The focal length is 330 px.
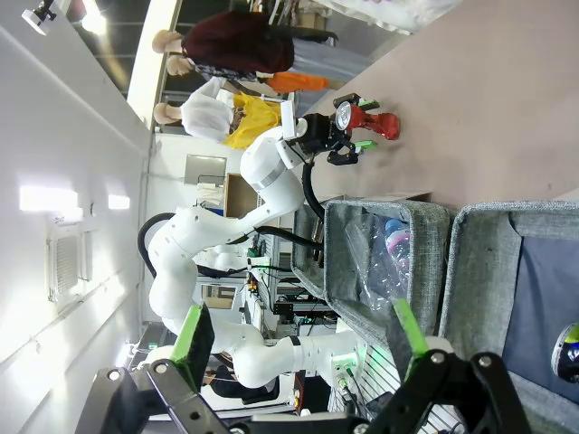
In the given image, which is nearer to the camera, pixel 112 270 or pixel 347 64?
pixel 347 64

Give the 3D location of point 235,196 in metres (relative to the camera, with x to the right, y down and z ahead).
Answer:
(-0.431, -0.212, 2.558)

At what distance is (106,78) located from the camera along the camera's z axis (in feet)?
10.375

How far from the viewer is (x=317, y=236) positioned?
38.12 inches

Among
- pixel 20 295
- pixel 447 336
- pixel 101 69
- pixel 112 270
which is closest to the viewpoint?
pixel 447 336

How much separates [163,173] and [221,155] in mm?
1183

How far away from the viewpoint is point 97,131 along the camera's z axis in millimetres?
3177

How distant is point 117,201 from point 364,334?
14.423 ft

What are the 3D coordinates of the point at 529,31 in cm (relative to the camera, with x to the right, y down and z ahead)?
(29.4, -23.6, 27.0)

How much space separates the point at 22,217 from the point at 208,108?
65.39 inches

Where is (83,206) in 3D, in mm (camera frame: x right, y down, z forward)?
(-2161, -176, 2947)

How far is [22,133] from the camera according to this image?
1707 millimetres

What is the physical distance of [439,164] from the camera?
0.475m

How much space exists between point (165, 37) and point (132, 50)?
466.0 centimetres

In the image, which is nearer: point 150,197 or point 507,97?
point 507,97

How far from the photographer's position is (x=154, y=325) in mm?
5904

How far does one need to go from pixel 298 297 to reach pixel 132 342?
3382 mm

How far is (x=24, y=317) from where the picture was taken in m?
1.734

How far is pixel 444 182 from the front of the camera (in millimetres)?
463

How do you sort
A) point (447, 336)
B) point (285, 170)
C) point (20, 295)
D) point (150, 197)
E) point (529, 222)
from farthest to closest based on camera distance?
point (150, 197) > point (20, 295) > point (285, 170) > point (447, 336) > point (529, 222)

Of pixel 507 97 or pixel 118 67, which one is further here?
pixel 118 67

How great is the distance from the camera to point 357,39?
2.544 metres

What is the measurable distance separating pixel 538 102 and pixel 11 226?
2.597 meters
